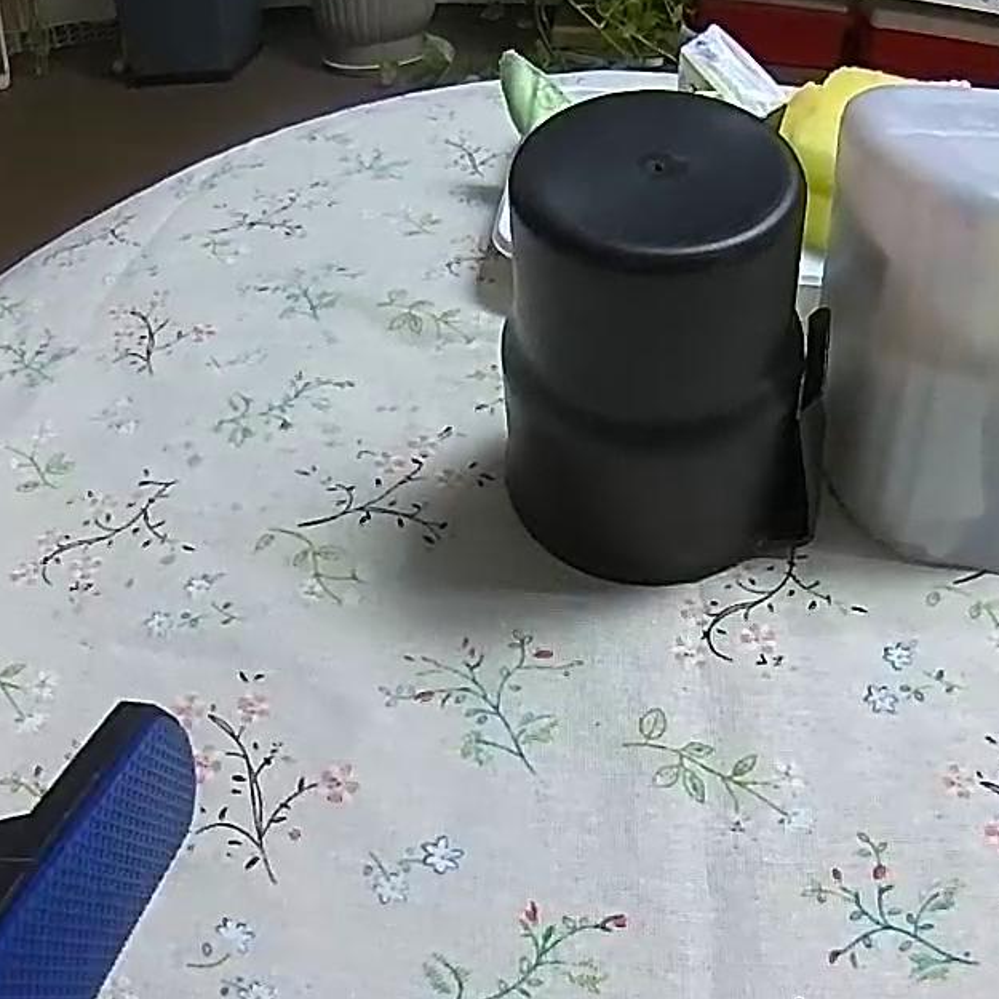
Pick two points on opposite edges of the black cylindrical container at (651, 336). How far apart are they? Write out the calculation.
True span ≈ 13.5 cm
Edges: (652, 88), (652, 585)
Span in the image = 585 - 88 = 497 px
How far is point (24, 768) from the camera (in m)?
0.216
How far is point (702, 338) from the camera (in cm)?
22.0
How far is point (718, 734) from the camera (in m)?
0.241
